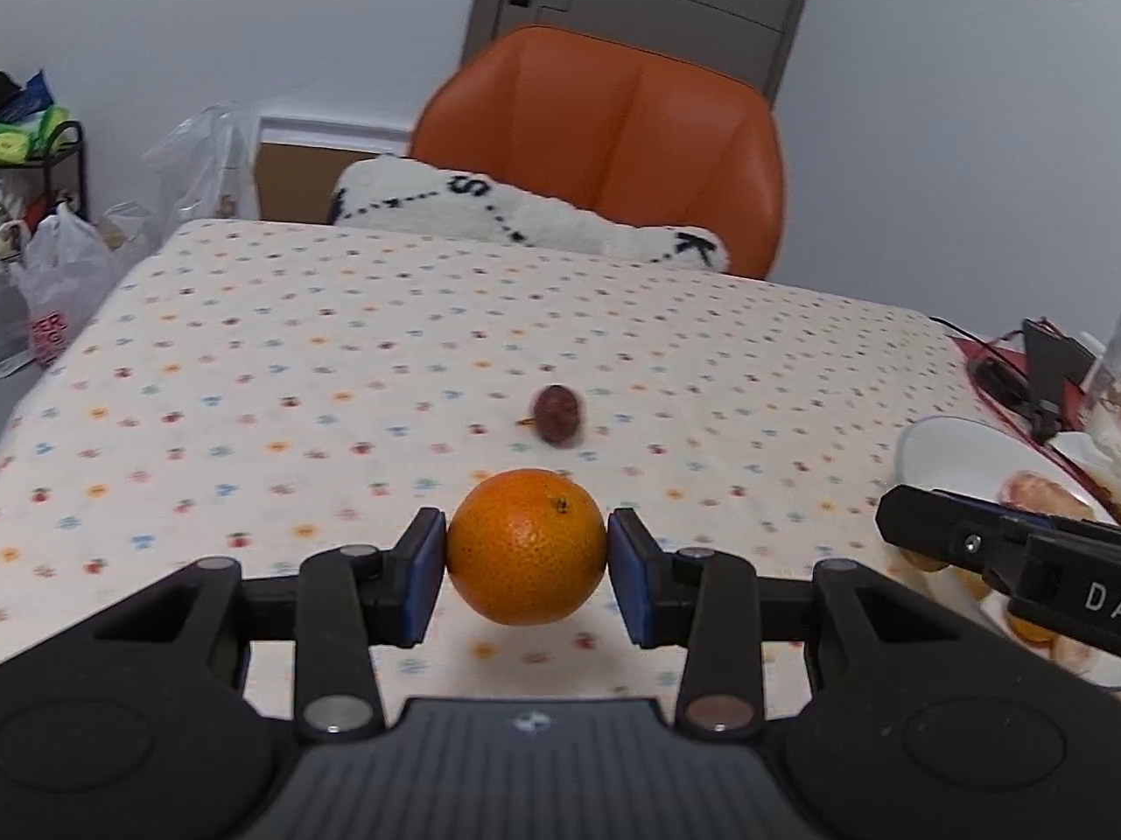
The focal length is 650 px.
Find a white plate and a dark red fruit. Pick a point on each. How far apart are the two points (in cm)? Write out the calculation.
White plate: pixel (932, 450), depth ≈ 31.4 cm
Dark red fruit: pixel (561, 413), depth ≈ 29.3 cm
Difference across the image ≈ 21.3 cm
Depth difference = 31.4 − 29.3 = 2.1 cm
Distance = √(difference across the image² + depth difference²) = √(21.3² + 2.1²) = 21.4 cm
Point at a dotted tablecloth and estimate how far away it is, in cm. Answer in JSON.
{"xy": [291, 379], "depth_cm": 29.8}
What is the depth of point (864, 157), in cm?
130.0
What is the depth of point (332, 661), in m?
0.07
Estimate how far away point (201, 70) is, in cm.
134.9
